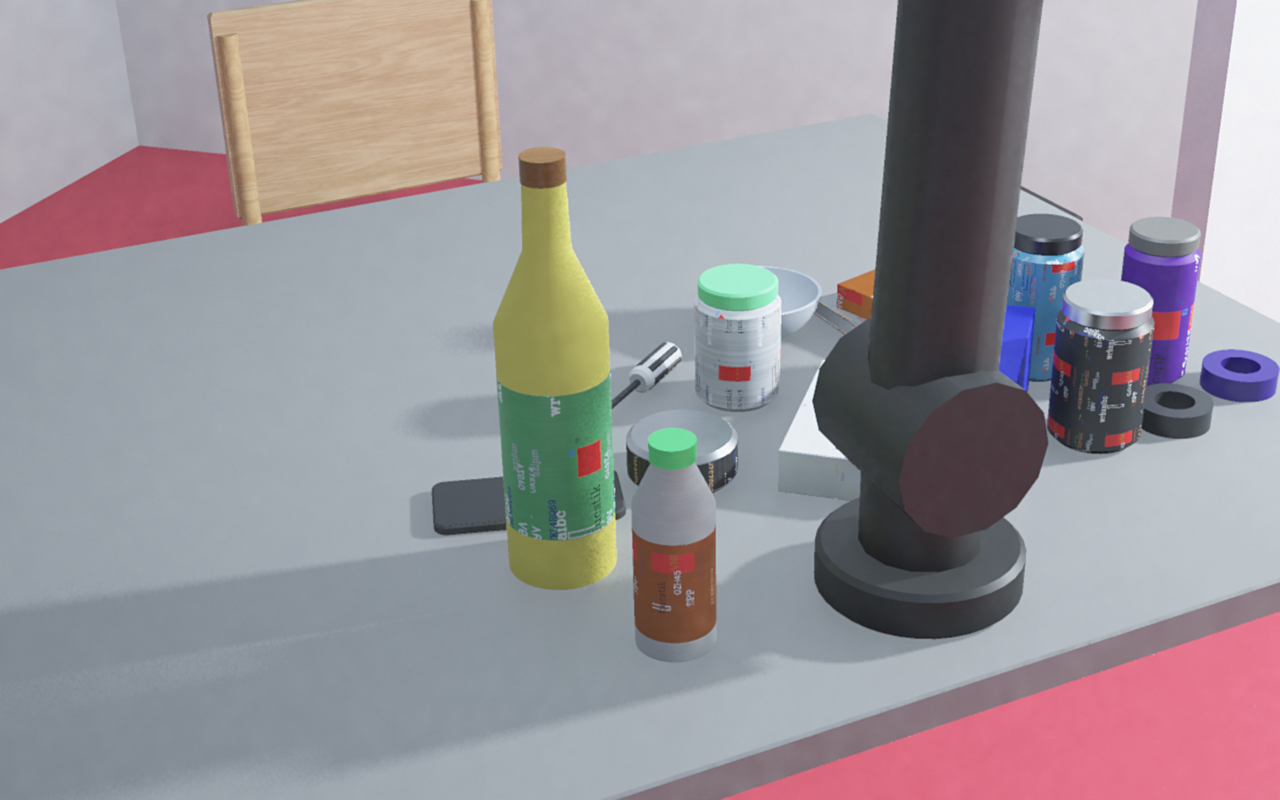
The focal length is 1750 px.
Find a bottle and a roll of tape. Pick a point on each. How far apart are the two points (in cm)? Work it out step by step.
Bottle: pixel (554, 396), depth ≈ 113.3 cm
Roll of tape: pixel (1176, 411), depth ≈ 137.2 cm
Difference across the image ≈ 47.7 cm
Depth difference = 137.2 − 113.3 = 23.9 cm
Straight-line distance = √(difference across the image² + depth difference²) = √(47.7² + 23.9²) = 53.4 cm
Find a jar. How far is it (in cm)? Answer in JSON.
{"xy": [1170, 284], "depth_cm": 140.3}
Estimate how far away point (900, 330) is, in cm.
108.0
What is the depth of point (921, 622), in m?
1.130
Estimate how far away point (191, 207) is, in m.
4.163
